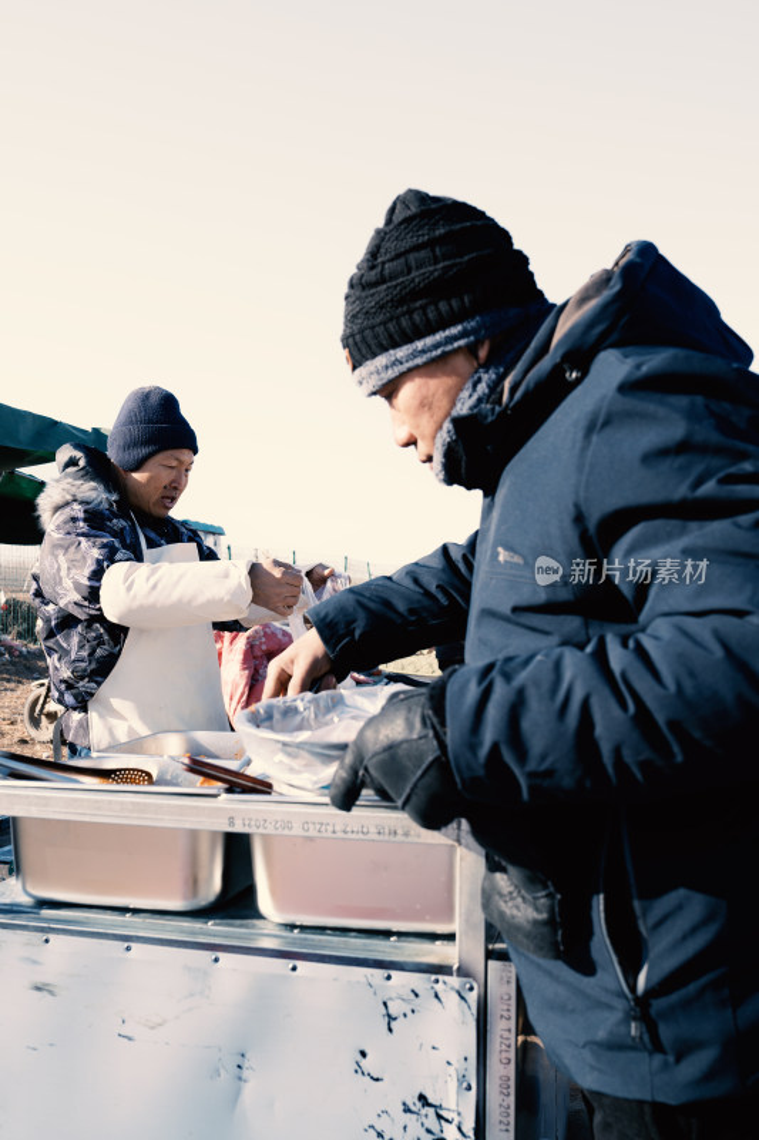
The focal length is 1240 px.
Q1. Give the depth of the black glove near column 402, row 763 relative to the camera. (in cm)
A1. 151.9 centimetres.

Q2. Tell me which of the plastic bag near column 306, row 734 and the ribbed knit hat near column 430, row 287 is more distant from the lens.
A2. The plastic bag.

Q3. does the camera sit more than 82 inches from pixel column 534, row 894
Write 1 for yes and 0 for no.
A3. 0

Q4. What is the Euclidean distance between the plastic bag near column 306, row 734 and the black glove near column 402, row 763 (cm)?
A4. 56.5 centimetres.

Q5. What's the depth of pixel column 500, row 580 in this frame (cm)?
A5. 157.4 centimetres.

